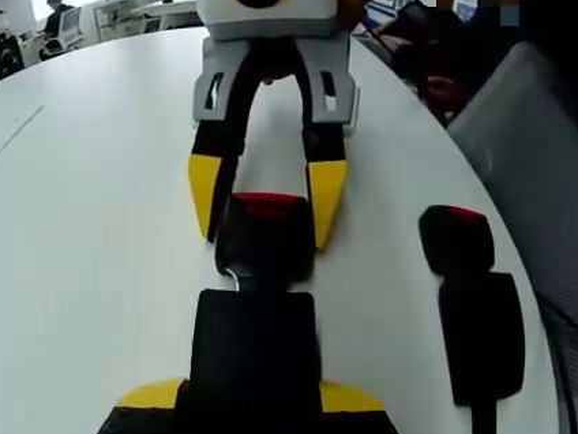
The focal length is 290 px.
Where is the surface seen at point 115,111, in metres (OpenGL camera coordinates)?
(-0.194, 0.129, -0.276)

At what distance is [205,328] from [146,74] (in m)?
0.407

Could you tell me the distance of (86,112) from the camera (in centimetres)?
27.6

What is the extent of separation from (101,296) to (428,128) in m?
0.363

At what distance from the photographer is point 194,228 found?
0.173 metres

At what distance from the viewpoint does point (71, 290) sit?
132 millimetres

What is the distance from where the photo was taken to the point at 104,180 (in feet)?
0.642

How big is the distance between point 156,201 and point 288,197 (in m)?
0.096

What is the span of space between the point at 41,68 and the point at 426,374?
925 mm

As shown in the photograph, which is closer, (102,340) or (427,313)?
(102,340)

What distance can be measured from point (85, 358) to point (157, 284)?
0.194 ft

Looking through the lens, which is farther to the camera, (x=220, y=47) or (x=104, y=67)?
(x=104, y=67)

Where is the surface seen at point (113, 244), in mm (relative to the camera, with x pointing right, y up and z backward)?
(-110, -16, -158)

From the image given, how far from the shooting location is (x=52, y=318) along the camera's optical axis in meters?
0.117

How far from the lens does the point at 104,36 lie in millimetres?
2993

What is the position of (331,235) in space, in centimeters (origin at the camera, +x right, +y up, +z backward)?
(2.7, -1.1, -18.3)

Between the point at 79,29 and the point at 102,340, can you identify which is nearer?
the point at 102,340

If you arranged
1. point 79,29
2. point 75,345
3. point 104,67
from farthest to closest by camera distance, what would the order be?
point 79,29 > point 104,67 > point 75,345

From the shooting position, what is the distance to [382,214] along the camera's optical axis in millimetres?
201

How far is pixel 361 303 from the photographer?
15.3 centimetres

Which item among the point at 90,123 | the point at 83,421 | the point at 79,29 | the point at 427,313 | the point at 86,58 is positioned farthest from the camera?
the point at 79,29

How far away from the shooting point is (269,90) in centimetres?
32.1

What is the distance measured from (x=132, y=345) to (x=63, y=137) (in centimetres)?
26.0
